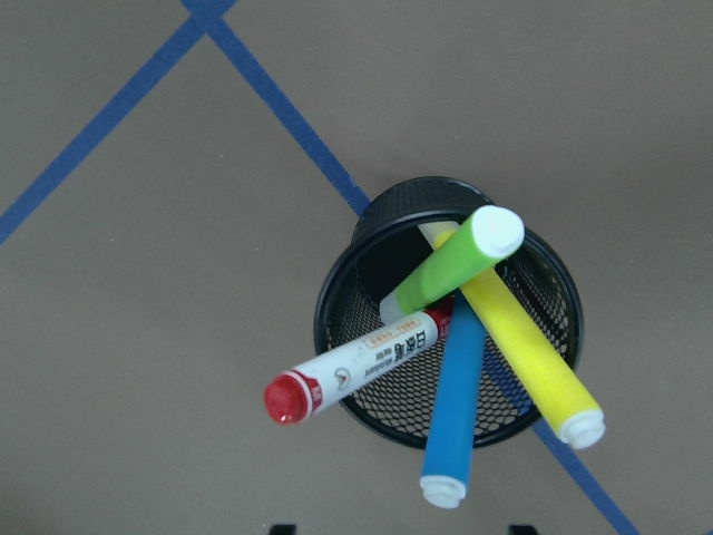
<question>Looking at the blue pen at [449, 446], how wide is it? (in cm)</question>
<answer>1.4 cm</answer>
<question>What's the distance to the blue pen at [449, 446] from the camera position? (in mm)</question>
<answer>169 mm</answer>
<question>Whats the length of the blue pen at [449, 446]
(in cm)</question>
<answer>7.3 cm</answer>
